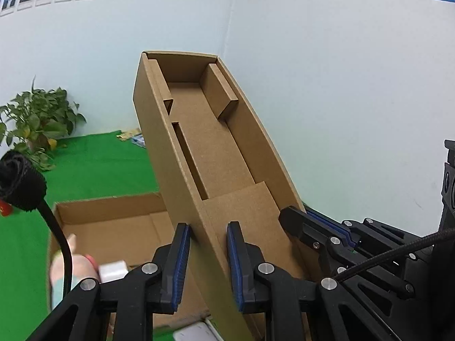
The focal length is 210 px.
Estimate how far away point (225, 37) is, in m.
1.160
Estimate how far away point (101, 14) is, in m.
0.785
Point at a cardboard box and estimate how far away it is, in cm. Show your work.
Location: (219, 170)
Edge pixels: (169, 217), (285, 170)
Span in the image = √((285 − 169)² + (217 − 170)²) = 125 px
Actual span ≈ 10.1 cm
Depth = focal length × actual span / span in the image = 210 × 10.1 / 125 = 17.0 cm
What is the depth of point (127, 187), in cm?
79.0
